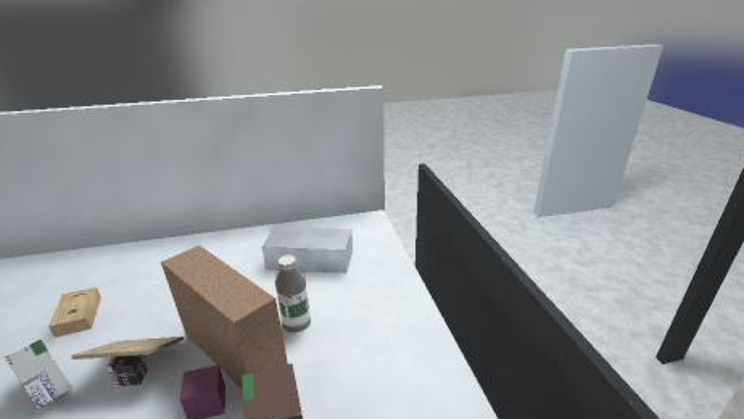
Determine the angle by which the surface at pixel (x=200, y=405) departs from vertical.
0 deg
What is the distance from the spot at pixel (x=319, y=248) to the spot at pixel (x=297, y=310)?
19.7 centimetres
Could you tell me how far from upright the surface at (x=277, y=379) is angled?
90 deg
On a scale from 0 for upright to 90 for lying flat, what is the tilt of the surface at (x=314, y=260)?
0 deg
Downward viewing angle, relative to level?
28 deg
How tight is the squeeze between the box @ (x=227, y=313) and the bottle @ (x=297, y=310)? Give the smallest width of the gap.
6.3 centimetres
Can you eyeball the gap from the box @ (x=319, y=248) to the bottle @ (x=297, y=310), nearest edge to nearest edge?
14.3 centimetres
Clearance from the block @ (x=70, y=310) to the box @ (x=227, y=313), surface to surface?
19.6 centimetres
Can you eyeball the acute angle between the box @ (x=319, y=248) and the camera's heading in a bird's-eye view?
83 deg
